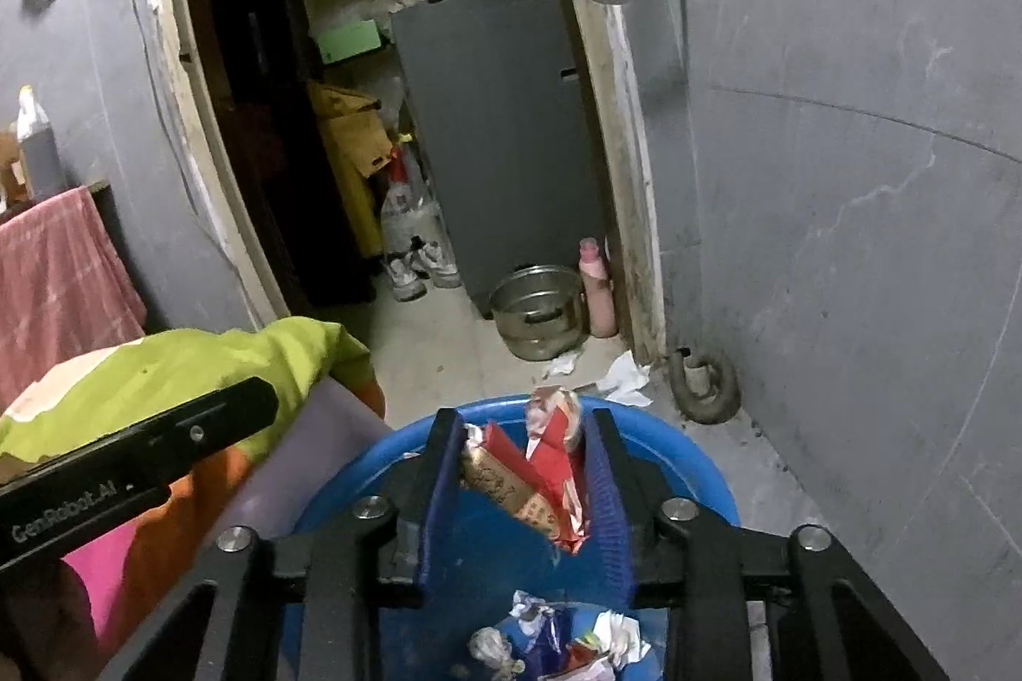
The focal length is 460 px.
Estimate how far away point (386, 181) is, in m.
1.619
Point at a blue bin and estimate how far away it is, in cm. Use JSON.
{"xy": [428, 644], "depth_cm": 32.8}
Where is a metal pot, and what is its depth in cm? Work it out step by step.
Position in the image: (539, 305)
Edges: (526, 267), (556, 356)
Apparent size = √((556 − 526)² + (356 − 267)²) = 94 px
True size ≈ 23.1 cm
Distance = focal length × true size ÷ apparent size = 460 × 23.1 ÷ 94 = 113.0 cm
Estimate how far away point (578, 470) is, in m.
0.122
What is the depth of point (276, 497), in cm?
22.7
